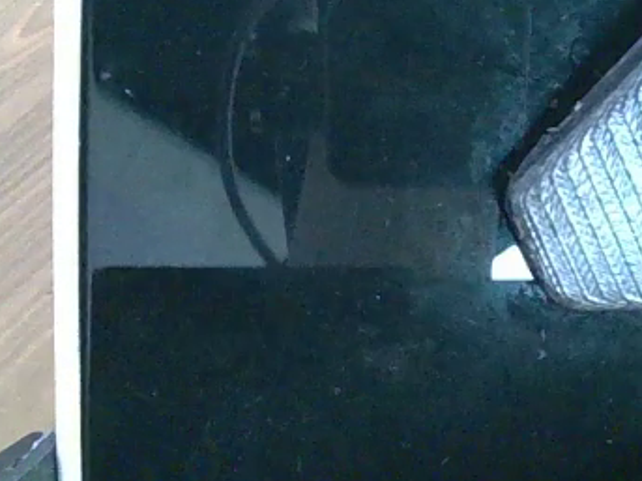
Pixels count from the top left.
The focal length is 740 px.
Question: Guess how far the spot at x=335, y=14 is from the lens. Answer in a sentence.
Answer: I'd estimate 3.1 in.

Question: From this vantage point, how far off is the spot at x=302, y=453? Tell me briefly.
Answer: Roughly 3.4 in from the viewpoint.

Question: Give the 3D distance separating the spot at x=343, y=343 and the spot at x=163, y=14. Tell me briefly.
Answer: Around 1.6 in, point to point.

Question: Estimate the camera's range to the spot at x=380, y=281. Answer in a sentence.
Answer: That's 3.3 in.

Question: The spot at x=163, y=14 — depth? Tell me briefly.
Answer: Depth: 3.2 in.

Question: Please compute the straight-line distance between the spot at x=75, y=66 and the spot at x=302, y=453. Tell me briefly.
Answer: About 2.0 in.

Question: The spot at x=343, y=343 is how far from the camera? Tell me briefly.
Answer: 3.3 in, roughly.

